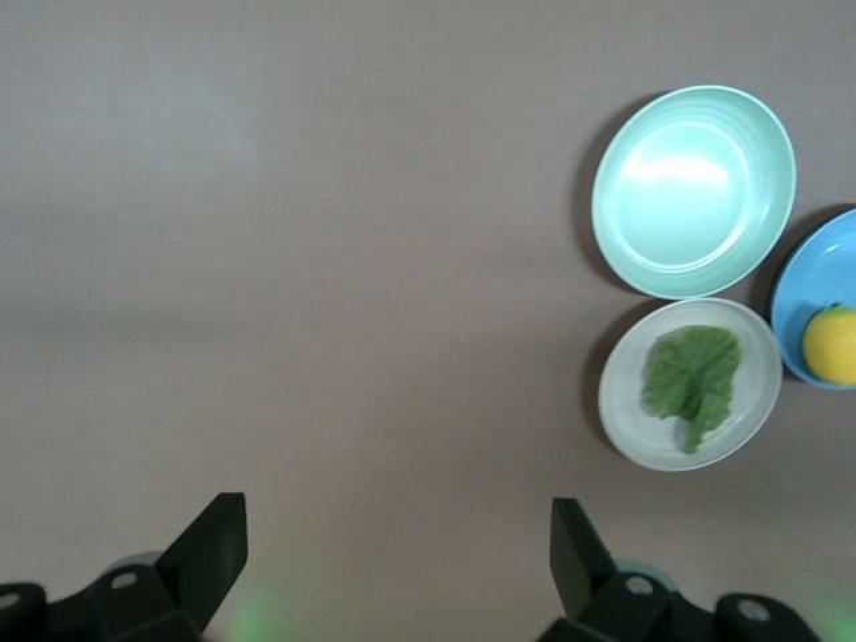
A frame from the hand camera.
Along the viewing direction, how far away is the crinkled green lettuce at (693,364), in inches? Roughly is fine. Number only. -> 22
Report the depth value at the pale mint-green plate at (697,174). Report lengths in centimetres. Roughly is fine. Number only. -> 50
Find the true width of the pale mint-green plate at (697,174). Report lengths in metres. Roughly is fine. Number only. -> 0.20
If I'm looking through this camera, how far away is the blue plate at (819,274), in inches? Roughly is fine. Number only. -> 21
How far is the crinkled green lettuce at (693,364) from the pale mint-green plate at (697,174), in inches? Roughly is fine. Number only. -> 8
